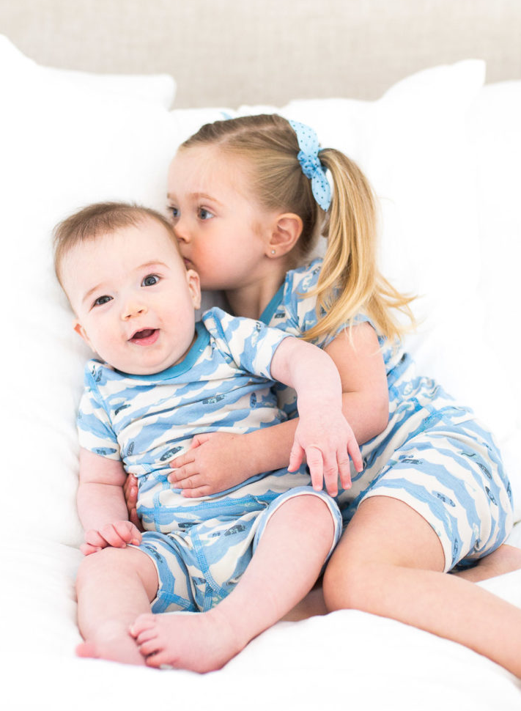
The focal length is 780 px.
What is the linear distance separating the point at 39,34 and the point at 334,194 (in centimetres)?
84

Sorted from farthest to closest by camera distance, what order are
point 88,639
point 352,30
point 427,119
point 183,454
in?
point 352,30 → point 427,119 → point 183,454 → point 88,639

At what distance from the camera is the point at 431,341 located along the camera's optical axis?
1190mm

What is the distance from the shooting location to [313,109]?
1319 mm

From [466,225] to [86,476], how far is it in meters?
0.70

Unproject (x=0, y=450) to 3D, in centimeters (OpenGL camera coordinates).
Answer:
(-35, -13, -103)

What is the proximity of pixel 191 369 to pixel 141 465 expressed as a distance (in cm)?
15

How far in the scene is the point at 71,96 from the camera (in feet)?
3.89

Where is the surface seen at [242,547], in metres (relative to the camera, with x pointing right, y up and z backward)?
(-0.02, -0.23, -0.93)

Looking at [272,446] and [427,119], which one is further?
[427,119]

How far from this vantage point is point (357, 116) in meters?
1.31

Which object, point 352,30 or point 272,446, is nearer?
point 272,446

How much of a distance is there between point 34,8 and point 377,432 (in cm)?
116

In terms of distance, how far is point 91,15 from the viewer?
1620mm

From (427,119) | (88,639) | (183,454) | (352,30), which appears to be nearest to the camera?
(88,639)

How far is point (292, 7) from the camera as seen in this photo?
5.32 feet

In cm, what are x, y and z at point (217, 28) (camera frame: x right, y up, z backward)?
(-9, 66, -163)

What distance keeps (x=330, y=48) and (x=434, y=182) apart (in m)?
0.55

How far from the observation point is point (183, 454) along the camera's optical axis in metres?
1.01

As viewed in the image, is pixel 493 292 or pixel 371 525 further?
pixel 493 292

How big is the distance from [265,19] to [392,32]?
26 cm

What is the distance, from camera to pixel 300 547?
86 cm

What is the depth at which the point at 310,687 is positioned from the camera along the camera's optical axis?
0.63 metres
